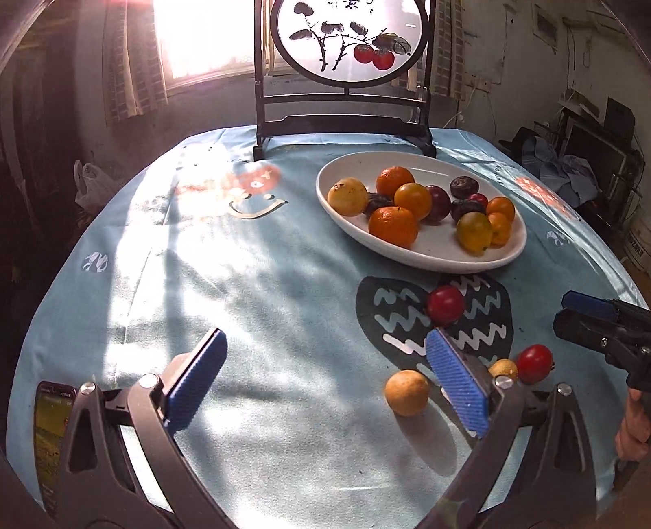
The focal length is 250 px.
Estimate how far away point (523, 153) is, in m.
0.83
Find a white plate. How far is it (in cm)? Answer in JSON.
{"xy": [442, 245], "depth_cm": 23.5}
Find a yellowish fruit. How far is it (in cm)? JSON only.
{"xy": [407, 388], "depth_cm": 12.1}
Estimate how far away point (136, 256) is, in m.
0.21
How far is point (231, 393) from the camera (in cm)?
13.6
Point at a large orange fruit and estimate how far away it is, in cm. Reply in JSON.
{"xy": [394, 224], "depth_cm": 20.5}
